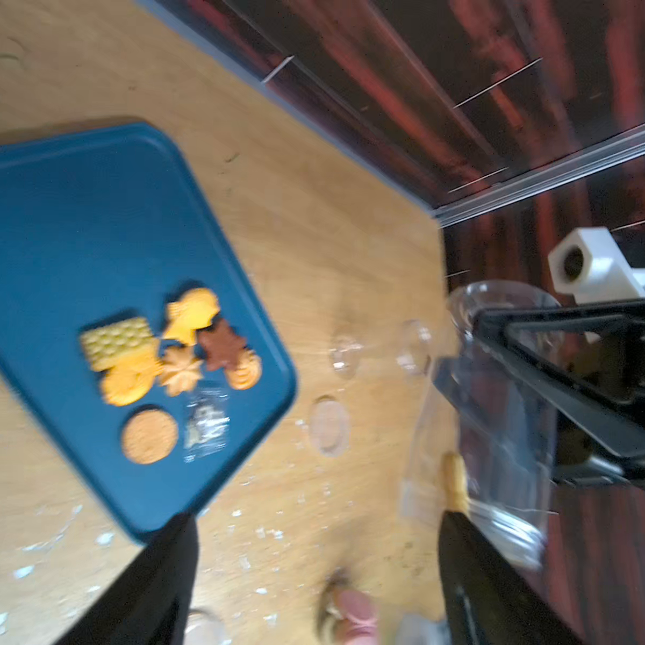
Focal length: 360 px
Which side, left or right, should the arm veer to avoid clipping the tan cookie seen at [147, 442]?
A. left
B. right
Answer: B.
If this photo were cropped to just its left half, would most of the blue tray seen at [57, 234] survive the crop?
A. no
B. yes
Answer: B.
